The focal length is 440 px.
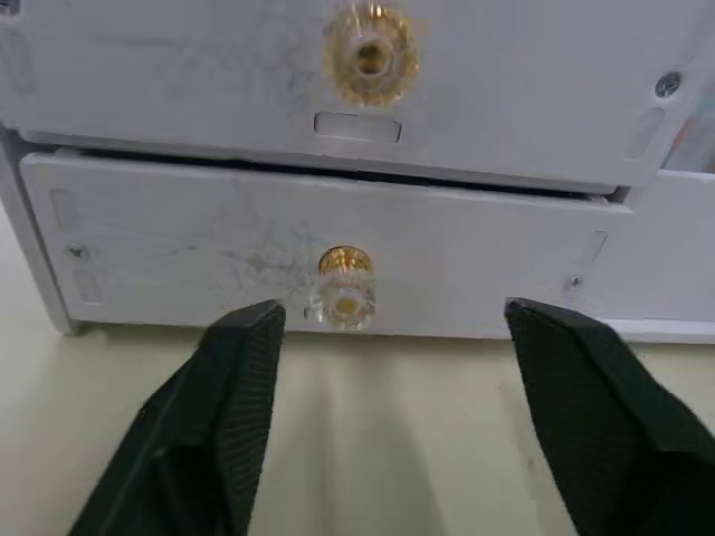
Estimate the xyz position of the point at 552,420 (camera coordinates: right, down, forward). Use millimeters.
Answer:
(34, 27, 76)

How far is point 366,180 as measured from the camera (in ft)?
0.333

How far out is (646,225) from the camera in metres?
0.113

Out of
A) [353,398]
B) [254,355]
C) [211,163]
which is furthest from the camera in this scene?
[353,398]

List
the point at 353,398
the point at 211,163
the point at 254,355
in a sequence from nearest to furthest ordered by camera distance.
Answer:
1. the point at 254,355
2. the point at 211,163
3. the point at 353,398

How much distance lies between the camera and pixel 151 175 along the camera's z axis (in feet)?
0.311

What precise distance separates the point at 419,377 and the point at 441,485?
0.031 meters

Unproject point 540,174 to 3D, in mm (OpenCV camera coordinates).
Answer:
(42, -21, 100)

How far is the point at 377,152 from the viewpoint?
9.4 cm

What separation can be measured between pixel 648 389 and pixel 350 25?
76 millimetres

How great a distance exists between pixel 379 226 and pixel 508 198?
1.23 inches

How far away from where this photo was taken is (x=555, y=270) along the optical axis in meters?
0.117

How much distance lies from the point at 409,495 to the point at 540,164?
0.082 metres

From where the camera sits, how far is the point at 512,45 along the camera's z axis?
0.275 ft

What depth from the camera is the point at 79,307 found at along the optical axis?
0.117m

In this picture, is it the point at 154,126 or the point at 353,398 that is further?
the point at 353,398

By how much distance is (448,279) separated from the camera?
0.378 ft

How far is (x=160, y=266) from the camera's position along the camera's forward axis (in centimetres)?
11.0

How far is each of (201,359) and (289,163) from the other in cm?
4.9

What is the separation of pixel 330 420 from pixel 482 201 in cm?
6.7

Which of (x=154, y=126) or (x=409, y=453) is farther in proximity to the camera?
(x=409, y=453)

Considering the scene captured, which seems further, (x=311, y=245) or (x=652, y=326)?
(x=652, y=326)

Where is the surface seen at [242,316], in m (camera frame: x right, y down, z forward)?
(-0.022, 0.009, 0.083)
